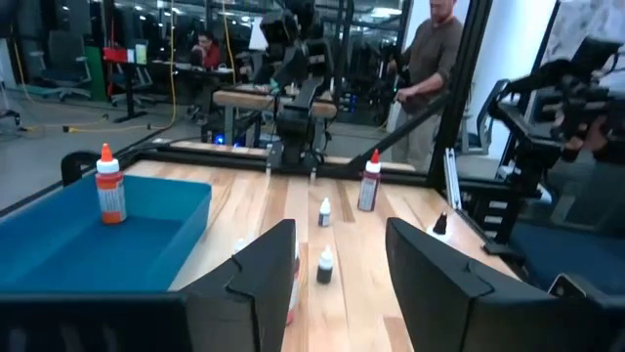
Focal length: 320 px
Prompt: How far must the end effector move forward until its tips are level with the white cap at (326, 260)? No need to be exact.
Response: 25 centimetres

